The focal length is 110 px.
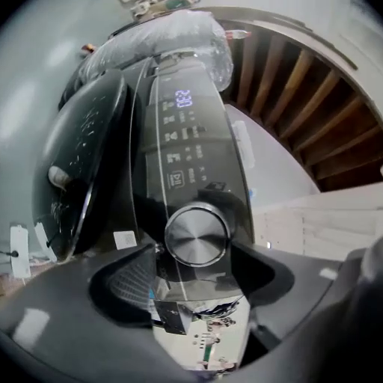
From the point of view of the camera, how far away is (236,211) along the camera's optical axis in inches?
4.64

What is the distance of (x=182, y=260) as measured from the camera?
103 mm

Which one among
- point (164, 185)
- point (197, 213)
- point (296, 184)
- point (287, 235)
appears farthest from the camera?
point (287, 235)

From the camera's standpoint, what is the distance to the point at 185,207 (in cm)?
10.8

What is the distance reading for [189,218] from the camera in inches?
4.14

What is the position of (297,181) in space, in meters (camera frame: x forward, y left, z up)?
(1.318, -1.611, 0.151)

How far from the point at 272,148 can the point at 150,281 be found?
1924 mm

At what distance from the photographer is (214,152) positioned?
0.406 ft

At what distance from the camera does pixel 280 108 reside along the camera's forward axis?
3.156ft

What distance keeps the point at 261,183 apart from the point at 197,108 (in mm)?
1635

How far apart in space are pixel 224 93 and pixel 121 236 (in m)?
2.15

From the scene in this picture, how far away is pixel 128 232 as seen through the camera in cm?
12.5

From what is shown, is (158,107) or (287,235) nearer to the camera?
(158,107)

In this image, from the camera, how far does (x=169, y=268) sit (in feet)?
0.39

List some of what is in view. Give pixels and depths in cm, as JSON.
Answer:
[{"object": "dark washing machine", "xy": [184, 142], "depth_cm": 12.8}]

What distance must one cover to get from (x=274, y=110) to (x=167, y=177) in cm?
170.8

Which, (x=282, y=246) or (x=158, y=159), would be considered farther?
(x=282, y=246)

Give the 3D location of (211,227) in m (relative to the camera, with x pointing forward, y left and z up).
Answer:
(0.103, -0.019, -0.034)
